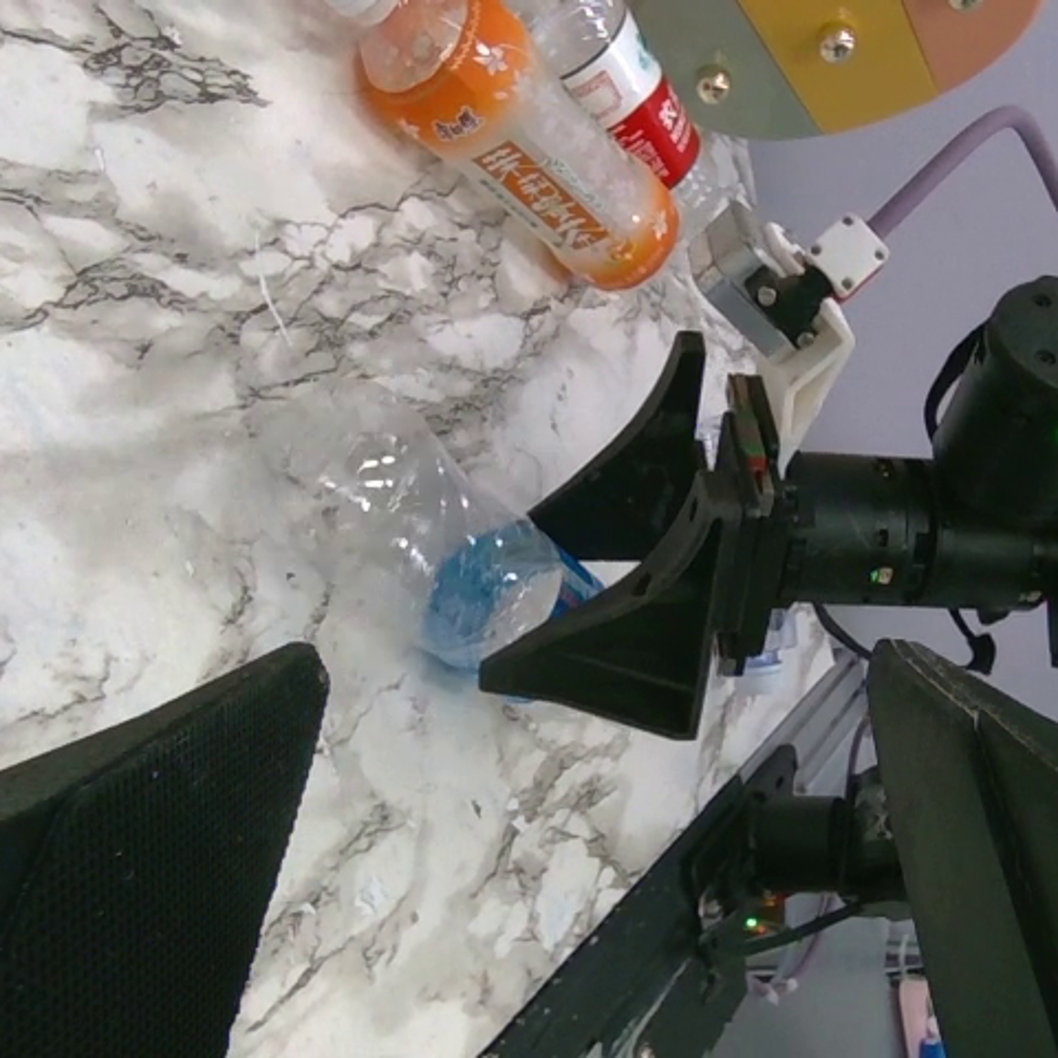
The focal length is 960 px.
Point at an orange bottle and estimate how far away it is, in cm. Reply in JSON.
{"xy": [463, 89], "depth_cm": 36.6}
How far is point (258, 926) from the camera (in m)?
0.12
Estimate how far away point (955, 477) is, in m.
0.32
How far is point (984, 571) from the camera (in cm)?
33.1
